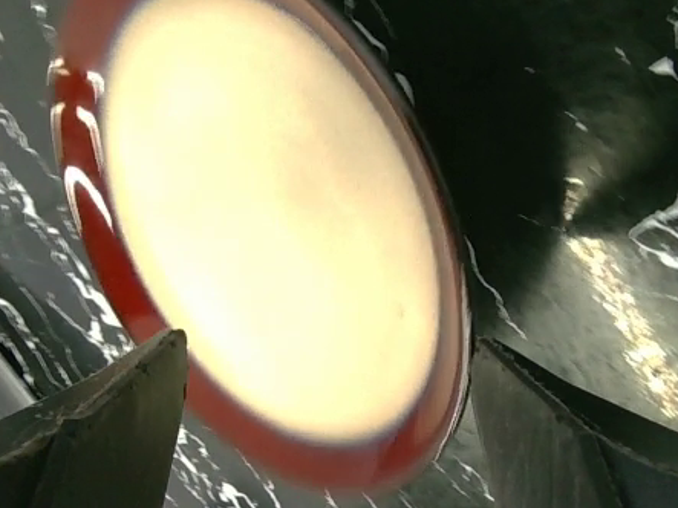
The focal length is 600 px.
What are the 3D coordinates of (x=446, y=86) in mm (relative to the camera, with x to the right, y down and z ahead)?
(29, -46, 167)

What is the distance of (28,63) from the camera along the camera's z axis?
10.83 inches

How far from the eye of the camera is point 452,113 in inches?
6.65

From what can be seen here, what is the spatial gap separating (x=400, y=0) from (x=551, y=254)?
8.2cm

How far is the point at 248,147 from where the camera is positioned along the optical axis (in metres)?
0.200

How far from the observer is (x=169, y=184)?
236 mm

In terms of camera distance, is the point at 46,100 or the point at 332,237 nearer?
the point at 332,237

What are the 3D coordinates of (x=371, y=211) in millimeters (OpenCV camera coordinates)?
(10, -12, 179)

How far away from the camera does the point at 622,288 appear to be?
0.538 ft

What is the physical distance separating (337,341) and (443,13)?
11.2cm

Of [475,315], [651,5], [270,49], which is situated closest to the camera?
[651,5]

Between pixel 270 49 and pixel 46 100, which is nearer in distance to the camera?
pixel 270 49

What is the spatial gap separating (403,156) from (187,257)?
0.395 ft

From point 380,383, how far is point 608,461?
0.132 metres

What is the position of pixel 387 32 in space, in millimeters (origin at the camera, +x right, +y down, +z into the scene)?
(14, -62, 169)

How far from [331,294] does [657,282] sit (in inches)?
3.88

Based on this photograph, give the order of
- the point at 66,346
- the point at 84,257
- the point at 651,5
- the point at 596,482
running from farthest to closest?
the point at 66,346 → the point at 84,257 → the point at 651,5 → the point at 596,482

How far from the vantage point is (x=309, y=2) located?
0.153m

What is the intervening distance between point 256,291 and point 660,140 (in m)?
0.145

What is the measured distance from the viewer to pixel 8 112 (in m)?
0.305

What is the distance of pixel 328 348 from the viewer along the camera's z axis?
0.215 metres

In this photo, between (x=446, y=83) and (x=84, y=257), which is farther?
(x=84, y=257)

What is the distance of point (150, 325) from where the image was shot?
0.276m
